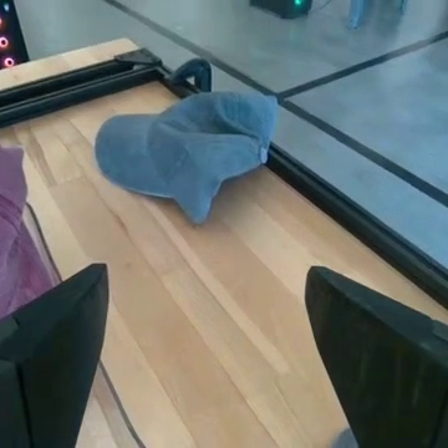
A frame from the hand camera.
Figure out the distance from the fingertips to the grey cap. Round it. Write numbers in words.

thirty-two centimetres

